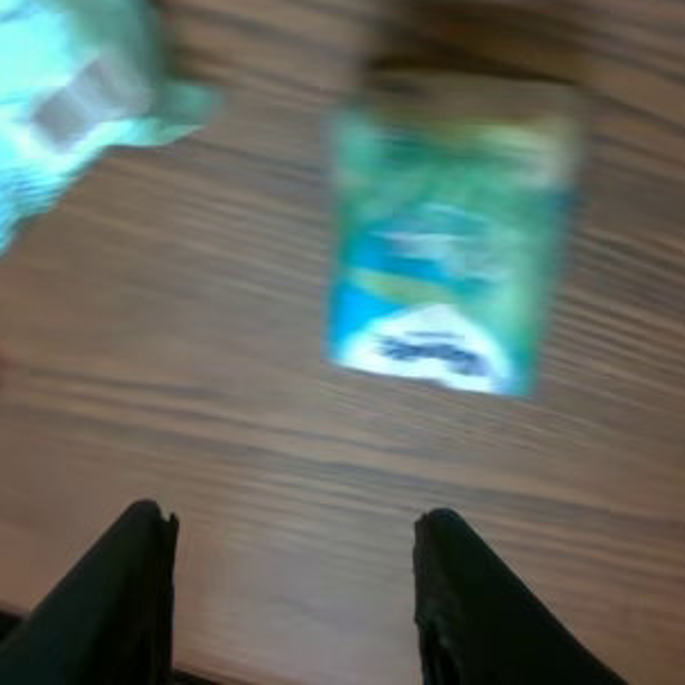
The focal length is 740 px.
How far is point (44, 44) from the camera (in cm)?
15.7
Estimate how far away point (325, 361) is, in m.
0.228
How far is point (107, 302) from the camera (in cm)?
23.5
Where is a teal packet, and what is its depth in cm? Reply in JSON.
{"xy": [459, 144], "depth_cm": 14.8}
